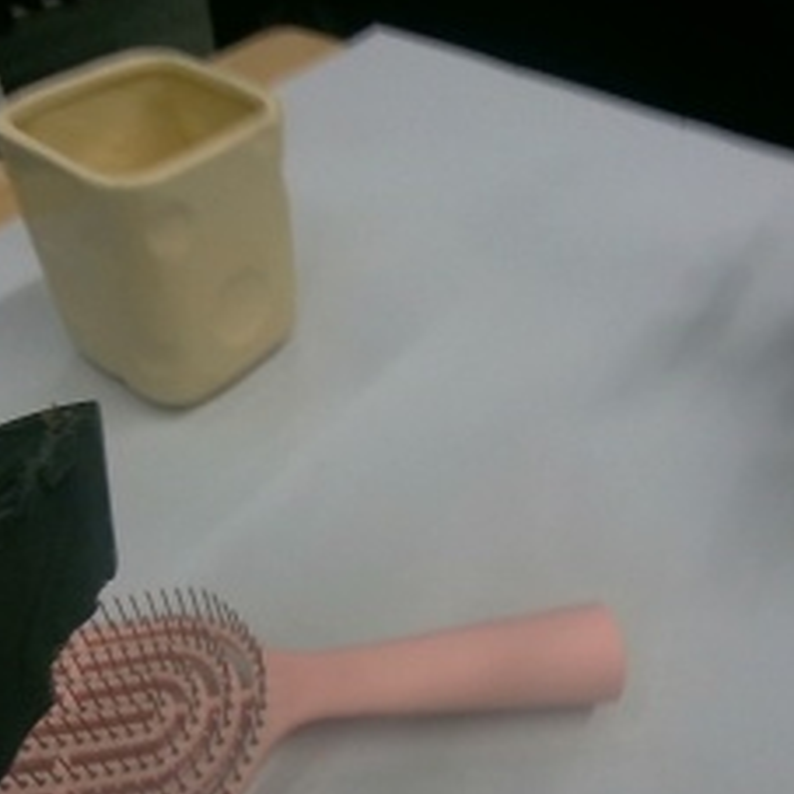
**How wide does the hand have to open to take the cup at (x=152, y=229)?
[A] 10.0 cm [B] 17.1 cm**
[A] 10.0 cm

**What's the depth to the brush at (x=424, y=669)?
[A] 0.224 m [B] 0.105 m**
[A] 0.224 m

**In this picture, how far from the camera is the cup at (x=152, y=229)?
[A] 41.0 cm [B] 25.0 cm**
[B] 25.0 cm

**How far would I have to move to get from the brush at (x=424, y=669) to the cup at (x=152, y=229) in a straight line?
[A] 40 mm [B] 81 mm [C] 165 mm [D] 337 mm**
[C] 165 mm

